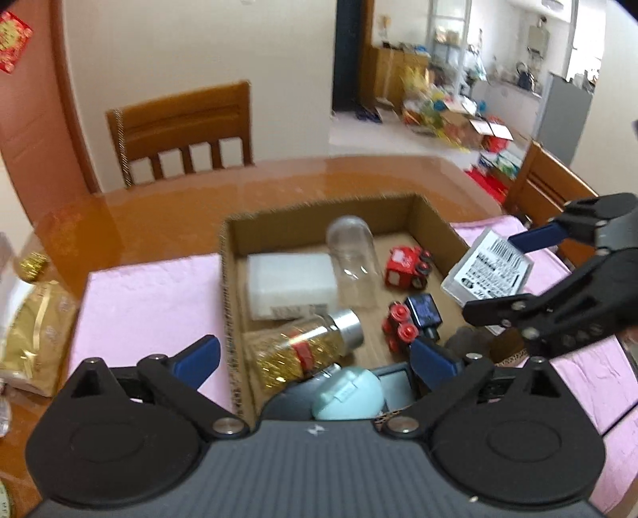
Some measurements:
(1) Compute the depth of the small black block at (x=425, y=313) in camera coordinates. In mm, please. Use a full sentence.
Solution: Looking through the camera, the small black block at (x=425, y=313) is about 262 millimeters away.
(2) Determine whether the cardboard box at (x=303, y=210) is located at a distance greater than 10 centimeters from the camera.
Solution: Yes.
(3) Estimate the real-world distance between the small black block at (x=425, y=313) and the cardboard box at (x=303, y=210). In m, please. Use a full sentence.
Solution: From the small black block at (x=425, y=313) to the cardboard box at (x=303, y=210) it is 0.175 meters.
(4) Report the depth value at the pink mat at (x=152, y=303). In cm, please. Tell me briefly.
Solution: The depth of the pink mat at (x=152, y=303) is 31.0 centimeters.
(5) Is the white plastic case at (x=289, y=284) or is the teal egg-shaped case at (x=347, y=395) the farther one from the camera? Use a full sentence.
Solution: Out of the white plastic case at (x=289, y=284) and the teal egg-shaped case at (x=347, y=395), the one further from the camera is the white plastic case.
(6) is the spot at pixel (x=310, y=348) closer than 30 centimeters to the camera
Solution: Yes.
